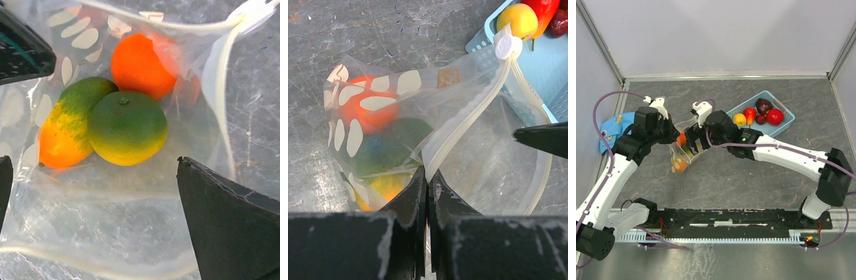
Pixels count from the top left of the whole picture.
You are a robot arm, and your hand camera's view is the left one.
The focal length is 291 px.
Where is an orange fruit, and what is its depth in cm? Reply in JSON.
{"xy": [142, 64], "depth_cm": 27.9}
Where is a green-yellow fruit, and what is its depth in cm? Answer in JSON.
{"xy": [127, 127], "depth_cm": 26.9}
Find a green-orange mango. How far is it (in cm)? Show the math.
Pixel: (67, 130)
Endpoints: (55, 167), (91, 78)
Apparent size = √((91 - 55)² + (167 - 78)²) = 96 px
Physical size ≈ 10.3 cm
Distance from the camera = focal length · physical size / apparent size = 291 · 10.3 / 96 = 31.2 cm
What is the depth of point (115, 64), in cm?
29.0
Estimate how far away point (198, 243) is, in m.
0.119
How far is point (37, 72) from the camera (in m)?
0.145
